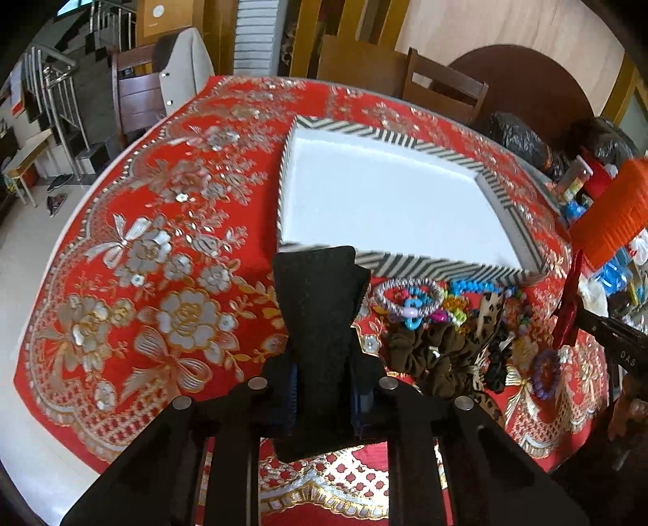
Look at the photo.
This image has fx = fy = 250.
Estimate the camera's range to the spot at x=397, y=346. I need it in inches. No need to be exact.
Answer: 7 inches
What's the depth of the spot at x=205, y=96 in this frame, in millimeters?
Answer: 393 millimeters
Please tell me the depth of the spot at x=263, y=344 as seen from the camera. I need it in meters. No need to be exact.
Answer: 0.17 meters
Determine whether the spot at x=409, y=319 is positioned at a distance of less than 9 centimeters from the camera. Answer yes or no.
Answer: no
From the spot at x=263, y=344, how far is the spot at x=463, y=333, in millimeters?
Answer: 163 millimeters
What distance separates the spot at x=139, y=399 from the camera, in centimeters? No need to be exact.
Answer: 12 centimeters
